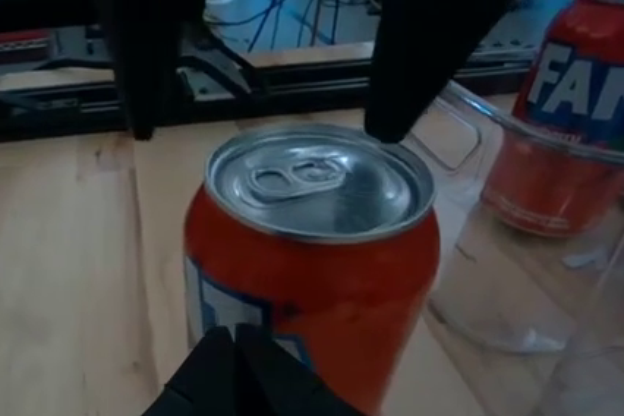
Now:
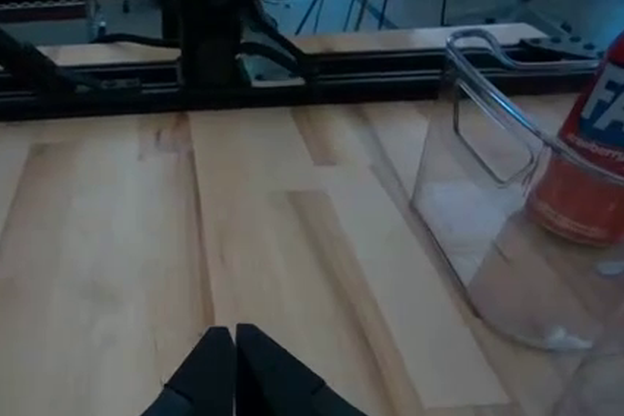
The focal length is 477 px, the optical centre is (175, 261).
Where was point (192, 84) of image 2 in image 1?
[133, 101]
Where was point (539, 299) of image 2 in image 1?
[507, 298]
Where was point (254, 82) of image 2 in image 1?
[197, 96]
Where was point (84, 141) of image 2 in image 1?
[20, 164]
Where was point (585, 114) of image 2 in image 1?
[532, 99]
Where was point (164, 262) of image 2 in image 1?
[99, 285]
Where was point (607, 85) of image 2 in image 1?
[550, 66]
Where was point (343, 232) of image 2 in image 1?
hidden
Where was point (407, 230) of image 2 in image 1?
hidden
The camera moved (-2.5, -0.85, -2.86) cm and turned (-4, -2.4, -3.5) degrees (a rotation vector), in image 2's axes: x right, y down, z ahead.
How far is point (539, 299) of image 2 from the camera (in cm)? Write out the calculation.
Same point in image 1: (507, 298)
Lens distortion: small
Without the rotation = (507, 298) rotated by (4, 2.4, 3.5) degrees = (534, 287)
Shift in y = 287 − 299 = -12 px
Pixels from centre = 287 − 261 = 26 px
Depth = (focal length × move down − pixels from centre × move ahead) / shift = (477 × (-0.85) − 26 × (-2.86)) / (-12) = (-405.45 − (-74.36)) / (-12) = -331.09 / (-12) = 27.6 cm
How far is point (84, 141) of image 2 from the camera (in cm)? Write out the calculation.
Same point in image 1: (20, 164)
Lens distortion: small
Without the rotation = (20, 164) rotated by (4, 2.4, 3.5) degrees = (47, 121)
Shift in x = 47 − 84 = -37 px
Pixels from centre = 47 − 175 = -128 px
Depth = (focal length × move right − pixels from centre × move ahead) / shift = (477 × (-2.5) − (-128) × (-2.86)) / (-37) = (-1192.5 − 366.08) / (-37) = -1558.58 / (-37) = 42.1 cm
